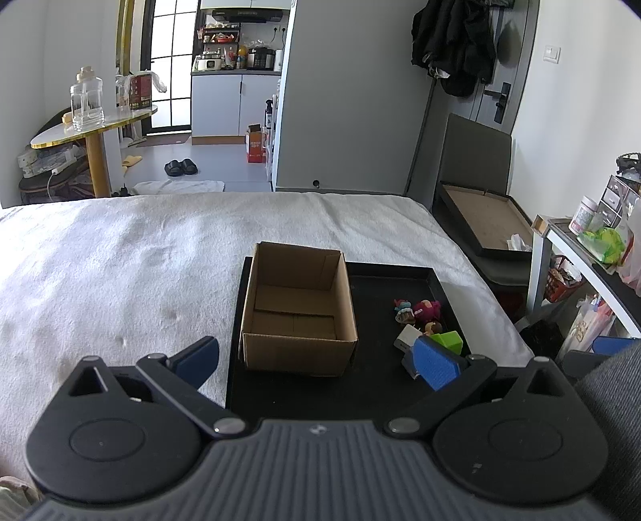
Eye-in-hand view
Q: Give me the range from the camera to the spot at (369, 41).
A: 122.2 cm
Q: Is the camera more than 60 cm away from the spot at (293, 41)? Write 1 for yes and 0 for no.
A: 1
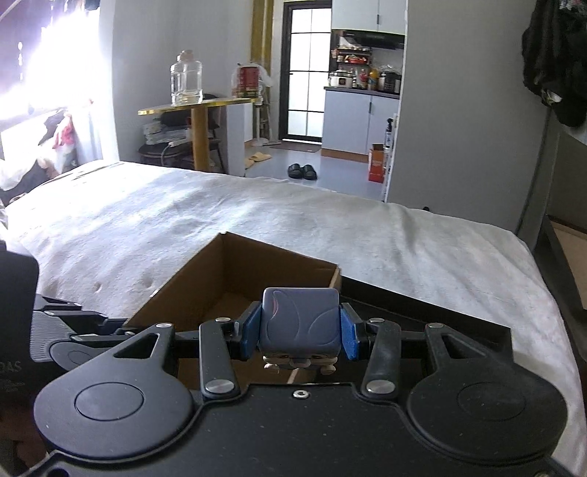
Q: Give me the range from the camera to the spot at (217, 17).
A: 125.1 cm
Q: Is the camera more than 2 cm away from the spot at (464, 430)? Write 1 for yes and 0 for no.
A: 1
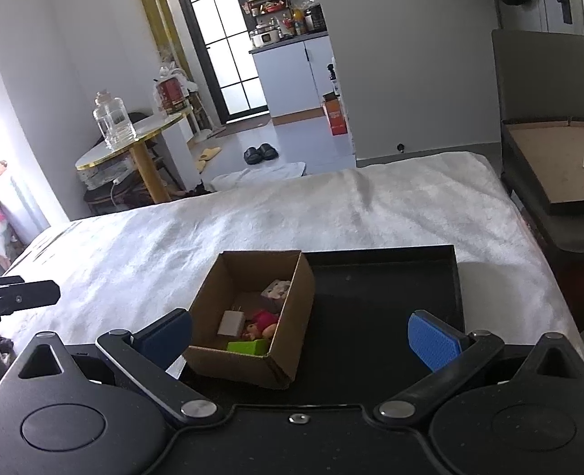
Q: Give me the range from the camera to the spot at (228, 303).
A: 53.6 cm
Q: Is the camera more than 200 cm away from the spot at (286, 186)? Write 1 for yes and 0 for no.
A: 0
